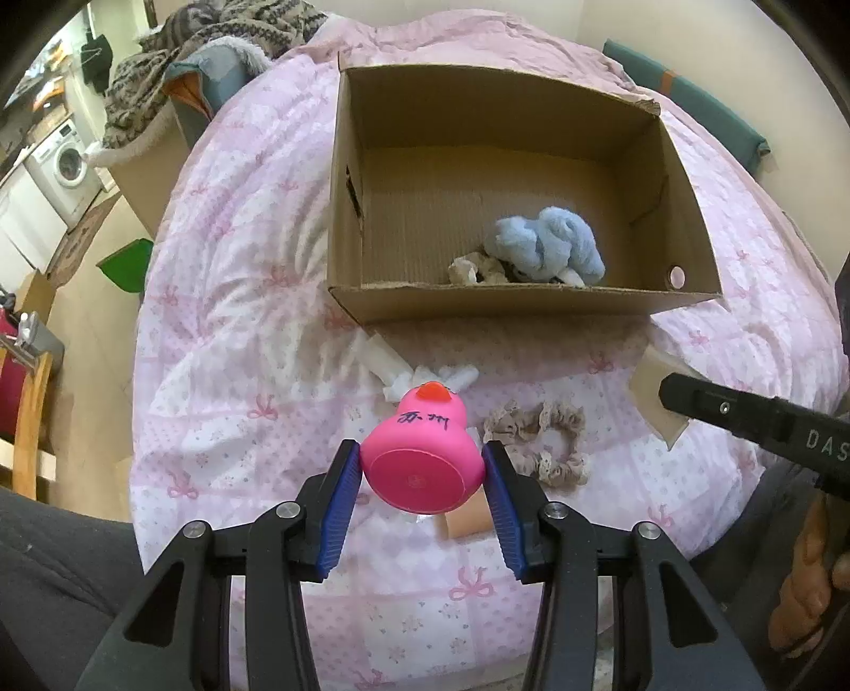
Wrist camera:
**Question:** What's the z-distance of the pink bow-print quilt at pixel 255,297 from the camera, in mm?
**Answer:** Roughly 257 mm

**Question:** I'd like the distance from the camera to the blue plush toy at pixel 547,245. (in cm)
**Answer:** Roughly 20 cm

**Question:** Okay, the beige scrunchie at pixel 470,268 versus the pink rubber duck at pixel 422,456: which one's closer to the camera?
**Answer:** The pink rubber duck

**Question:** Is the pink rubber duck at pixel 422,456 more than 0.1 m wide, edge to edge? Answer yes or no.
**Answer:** No

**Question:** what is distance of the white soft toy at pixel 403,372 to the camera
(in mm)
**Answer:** Roughly 205 mm

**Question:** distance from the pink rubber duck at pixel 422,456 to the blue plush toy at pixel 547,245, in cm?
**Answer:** Roughly 17 cm

